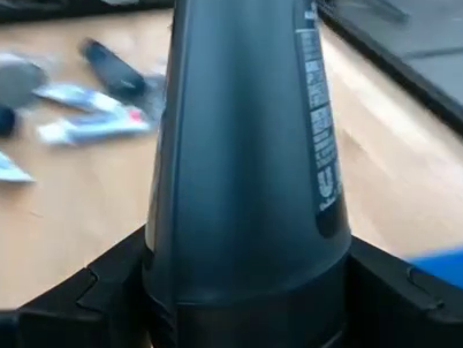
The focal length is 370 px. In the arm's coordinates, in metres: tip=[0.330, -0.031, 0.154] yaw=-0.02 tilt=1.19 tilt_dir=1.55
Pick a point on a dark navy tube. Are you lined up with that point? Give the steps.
Dark navy tube: at (247, 135)
Spot straight below the gripper: (233, 234)
Offset right in the picture ≈ -0.002 m
Offset up in the picture ≈ -0.015 m, ignoring height (the point only appears above the landing spot because of the viewpoint)
Picture right, in the arm's axes = (cos(yaw), sin(yaw)) = (cos(-0.02), sin(-0.02)) = (1.000, -0.020)
Picture up, in the arm's axes = (-sin(yaw), cos(yaw)) = (0.020, 1.000)
Move = offset right * picture right + offset up * picture up = -0.002 * (1.000, -0.020) + (-0.015) * (0.020, 1.000) = (-0.002, -0.015) m
Goal = tip + move = (0.330, -0.031) + (-0.002, -0.015) = (0.328, -0.046) m
Distance to move = sqrt((-0.002)^2 + (-0.015)^2) = 0.015 m
Lined up (within 0.02 m)? 0.015 < 0.02, so yes
